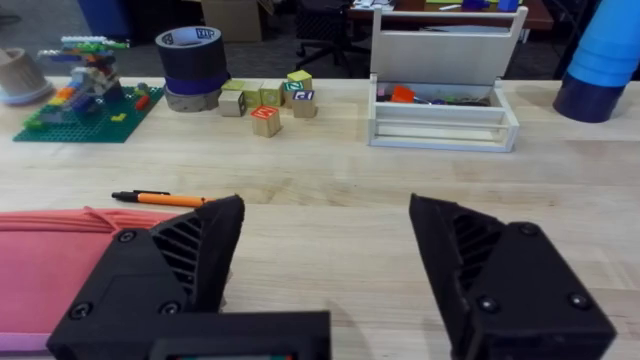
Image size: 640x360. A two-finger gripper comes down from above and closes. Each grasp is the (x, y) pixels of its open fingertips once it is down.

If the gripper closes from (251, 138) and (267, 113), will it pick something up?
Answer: Yes

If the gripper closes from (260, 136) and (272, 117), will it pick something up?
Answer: Yes

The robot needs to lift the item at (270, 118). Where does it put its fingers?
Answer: [[243, 120], [290, 132]]

